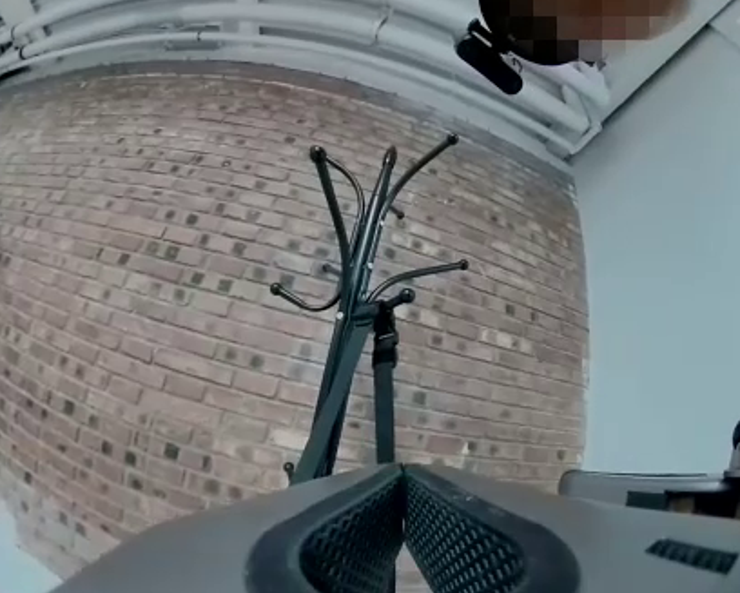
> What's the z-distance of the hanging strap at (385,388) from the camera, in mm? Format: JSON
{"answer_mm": 363}
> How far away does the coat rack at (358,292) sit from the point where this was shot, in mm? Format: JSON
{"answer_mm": 446}
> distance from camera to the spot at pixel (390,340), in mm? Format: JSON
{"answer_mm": 389}
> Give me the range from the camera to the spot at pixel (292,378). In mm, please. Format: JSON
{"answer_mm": 686}
